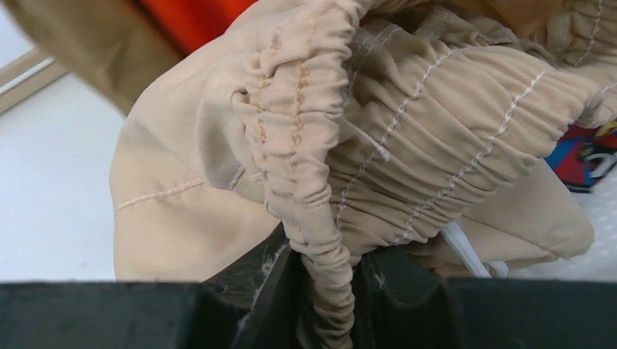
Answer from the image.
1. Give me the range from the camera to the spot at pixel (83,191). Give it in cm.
46.8 centimeters.
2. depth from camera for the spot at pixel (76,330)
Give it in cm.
That's 3.3 centimeters.
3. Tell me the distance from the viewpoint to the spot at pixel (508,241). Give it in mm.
About 141 millimeters from the camera.
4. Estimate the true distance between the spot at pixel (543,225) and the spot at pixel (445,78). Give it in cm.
My estimate is 8.3 centimeters.
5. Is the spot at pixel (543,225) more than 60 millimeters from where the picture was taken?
yes
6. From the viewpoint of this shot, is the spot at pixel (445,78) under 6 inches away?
yes
